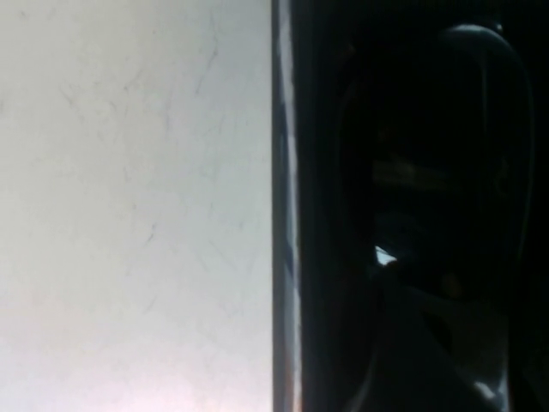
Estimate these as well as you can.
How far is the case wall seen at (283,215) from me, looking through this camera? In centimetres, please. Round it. That's 14 centimetres.
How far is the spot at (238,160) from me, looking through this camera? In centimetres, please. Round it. That's 13 centimetres.
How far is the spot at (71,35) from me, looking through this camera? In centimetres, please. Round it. That's 13 centimetres.
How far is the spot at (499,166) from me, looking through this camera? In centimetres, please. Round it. That's 12 centimetres.
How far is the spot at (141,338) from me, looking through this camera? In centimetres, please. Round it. That's 14 centimetres.
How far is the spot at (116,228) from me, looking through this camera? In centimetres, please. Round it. That's 14 centimetres.
